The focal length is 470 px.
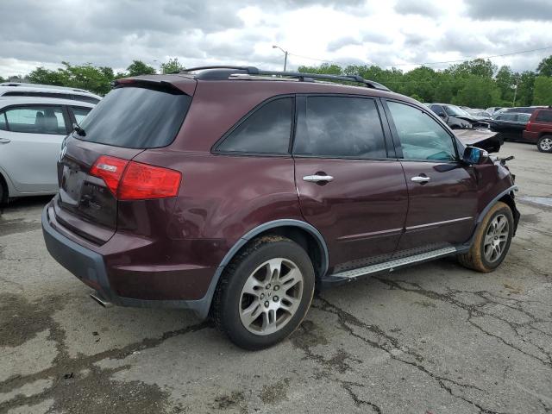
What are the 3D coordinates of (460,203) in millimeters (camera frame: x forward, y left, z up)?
(4242, -1658, 27)

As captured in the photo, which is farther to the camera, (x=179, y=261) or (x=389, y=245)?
(x=389, y=245)

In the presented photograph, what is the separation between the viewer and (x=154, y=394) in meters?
2.63

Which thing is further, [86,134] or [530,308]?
[530,308]

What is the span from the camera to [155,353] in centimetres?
305

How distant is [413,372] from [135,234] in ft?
6.26

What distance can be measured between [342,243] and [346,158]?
2.02 ft

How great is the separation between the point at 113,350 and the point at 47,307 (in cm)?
90

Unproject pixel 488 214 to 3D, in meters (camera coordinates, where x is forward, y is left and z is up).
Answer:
(4.60, -2.08, -0.07)

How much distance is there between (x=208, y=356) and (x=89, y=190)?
1292mm

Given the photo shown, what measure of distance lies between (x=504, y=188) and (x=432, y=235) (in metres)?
1.20

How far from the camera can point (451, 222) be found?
4223mm

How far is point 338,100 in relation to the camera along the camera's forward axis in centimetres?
350

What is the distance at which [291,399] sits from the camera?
8.68 feet

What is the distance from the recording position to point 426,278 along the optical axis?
462 cm

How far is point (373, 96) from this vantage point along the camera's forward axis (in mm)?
3742

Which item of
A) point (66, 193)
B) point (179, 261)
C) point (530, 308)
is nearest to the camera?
point (179, 261)

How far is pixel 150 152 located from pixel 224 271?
833 millimetres

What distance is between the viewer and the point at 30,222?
19.5 ft

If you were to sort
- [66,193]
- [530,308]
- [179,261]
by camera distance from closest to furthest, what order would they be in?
[179,261]
[66,193]
[530,308]

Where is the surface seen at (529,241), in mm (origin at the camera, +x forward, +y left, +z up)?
(6105, -3281, -442)

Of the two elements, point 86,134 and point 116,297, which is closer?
point 116,297

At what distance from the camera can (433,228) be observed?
4.07 metres
